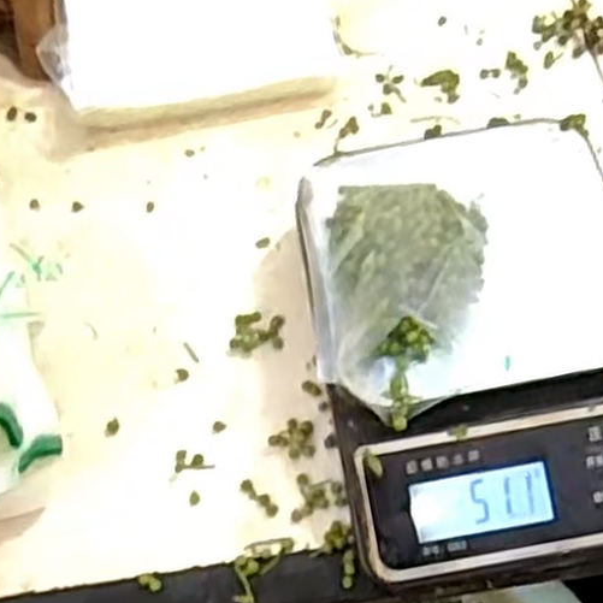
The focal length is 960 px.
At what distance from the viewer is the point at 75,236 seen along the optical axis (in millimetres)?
537

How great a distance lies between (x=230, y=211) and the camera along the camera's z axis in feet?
1.77

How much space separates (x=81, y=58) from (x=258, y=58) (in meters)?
0.10

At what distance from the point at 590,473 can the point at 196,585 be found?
0.597 ft

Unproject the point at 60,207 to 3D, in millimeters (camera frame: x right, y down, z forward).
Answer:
(-134, -51, 551)

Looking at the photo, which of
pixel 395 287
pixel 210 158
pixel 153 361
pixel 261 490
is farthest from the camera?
pixel 210 158

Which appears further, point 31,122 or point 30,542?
point 31,122

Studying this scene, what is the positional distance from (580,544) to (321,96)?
0.30 m

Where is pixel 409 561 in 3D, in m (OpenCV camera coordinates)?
(0.047, 0.113, 0.407)

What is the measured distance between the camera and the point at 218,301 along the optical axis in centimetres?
50.6

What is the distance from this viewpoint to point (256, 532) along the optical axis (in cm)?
43.3

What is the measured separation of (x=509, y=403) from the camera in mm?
417

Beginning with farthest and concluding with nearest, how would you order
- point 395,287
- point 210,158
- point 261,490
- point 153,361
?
1. point 210,158
2. point 153,361
3. point 261,490
4. point 395,287

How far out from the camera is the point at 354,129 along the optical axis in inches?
22.37

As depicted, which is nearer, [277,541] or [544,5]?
[277,541]

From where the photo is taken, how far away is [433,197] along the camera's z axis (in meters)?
0.45

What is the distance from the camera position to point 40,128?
589 millimetres

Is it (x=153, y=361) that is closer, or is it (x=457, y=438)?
(x=457, y=438)

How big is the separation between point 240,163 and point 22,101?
0.14 metres

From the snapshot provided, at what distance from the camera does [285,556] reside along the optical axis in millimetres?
426

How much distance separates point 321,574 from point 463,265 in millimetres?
150

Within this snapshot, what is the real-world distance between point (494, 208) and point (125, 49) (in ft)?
0.82

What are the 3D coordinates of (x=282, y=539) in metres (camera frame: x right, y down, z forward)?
(-0.009, 0.109, 0.430)
